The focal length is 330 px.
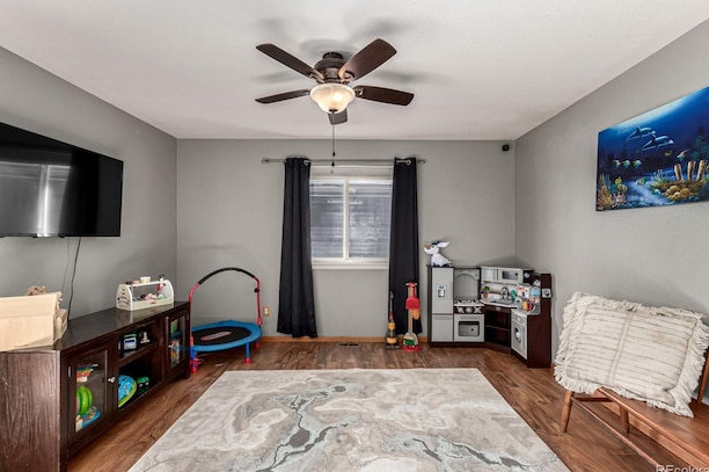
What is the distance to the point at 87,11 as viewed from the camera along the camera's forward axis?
1.76 meters

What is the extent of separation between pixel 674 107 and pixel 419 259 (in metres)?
2.69

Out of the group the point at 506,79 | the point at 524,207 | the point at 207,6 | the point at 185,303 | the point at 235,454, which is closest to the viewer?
the point at 207,6

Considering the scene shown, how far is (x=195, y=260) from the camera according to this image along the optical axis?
4158mm

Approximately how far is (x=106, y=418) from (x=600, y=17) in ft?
12.6

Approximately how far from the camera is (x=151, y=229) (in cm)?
367

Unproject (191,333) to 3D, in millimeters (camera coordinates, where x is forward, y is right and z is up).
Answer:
(3592, -1752, -1048)

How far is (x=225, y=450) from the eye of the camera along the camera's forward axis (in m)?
2.05

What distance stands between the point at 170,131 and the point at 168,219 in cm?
103

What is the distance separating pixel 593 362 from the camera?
205cm

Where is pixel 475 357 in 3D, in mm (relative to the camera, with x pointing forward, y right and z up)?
(3592, 1331, -1331)

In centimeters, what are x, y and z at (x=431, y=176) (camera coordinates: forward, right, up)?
(415, 98, 75)

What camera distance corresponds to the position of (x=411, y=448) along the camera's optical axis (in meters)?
2.04

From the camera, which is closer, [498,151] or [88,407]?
[88,407]

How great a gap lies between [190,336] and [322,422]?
168 centimetres

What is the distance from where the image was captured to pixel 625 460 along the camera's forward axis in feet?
6.30

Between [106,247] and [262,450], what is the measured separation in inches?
90.3

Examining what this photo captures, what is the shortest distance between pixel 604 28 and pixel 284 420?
3214mm

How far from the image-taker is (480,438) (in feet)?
7.01

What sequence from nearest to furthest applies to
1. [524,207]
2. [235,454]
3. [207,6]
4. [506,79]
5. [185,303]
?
[207,6], [235,454], [506,79], [185,303], [524,207]

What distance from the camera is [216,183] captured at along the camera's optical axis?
416 cm

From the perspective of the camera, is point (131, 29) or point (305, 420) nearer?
point (131, 29)
